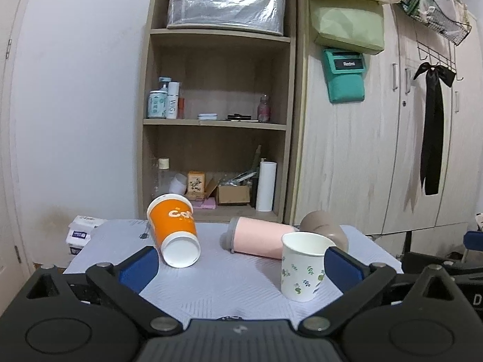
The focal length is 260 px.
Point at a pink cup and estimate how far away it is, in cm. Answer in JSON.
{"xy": [260, 242], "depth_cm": 41.8}
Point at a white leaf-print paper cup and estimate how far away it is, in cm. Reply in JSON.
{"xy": [303, 267], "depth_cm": 29.9}
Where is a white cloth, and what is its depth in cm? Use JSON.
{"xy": [221, 279], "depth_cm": 35.9}
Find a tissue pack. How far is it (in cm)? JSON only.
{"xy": [81, 233], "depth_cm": 86.2}
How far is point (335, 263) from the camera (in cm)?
12.1
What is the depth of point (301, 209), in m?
0.81
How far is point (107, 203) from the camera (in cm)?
111.7
